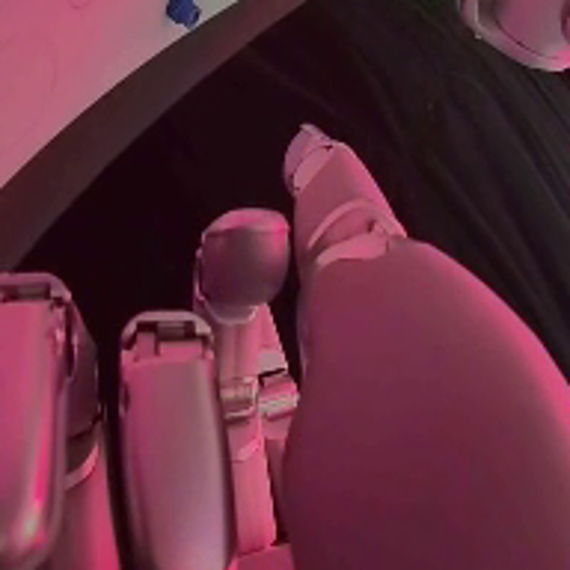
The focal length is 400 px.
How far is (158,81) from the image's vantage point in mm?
358

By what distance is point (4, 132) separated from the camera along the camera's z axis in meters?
0.20

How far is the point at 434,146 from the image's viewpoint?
1.06m

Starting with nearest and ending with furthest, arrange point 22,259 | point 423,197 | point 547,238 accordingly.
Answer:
point 22,259 < point 423,197 < point 547,238

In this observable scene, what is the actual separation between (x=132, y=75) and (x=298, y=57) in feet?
2.23

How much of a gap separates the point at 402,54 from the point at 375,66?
0.568ft

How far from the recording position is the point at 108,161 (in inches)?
14.24

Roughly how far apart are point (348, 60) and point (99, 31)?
0.90 m

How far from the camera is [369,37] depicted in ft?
3.60

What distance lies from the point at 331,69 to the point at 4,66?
89.0 centimetres

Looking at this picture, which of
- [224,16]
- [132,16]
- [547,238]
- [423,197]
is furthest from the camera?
[547,238]

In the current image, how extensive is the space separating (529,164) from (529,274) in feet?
1.61

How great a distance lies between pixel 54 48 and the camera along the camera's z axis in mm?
198

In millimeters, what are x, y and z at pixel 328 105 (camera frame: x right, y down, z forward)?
(95, -336, 893)

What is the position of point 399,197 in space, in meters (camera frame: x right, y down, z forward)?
(0.267, -0.168, 0.907)

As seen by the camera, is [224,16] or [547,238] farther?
[547,238]

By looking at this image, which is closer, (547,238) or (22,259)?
(22,259)

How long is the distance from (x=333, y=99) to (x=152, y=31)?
0.70 meters

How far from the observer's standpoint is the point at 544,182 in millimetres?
1374

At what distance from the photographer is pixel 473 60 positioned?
143.4 cm

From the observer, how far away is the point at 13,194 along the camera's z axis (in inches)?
9.80

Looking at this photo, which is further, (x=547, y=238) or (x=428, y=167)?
(x=547, y=238)

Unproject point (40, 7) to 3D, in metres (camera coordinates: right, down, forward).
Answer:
(-0.127, -0.112, 0.168)
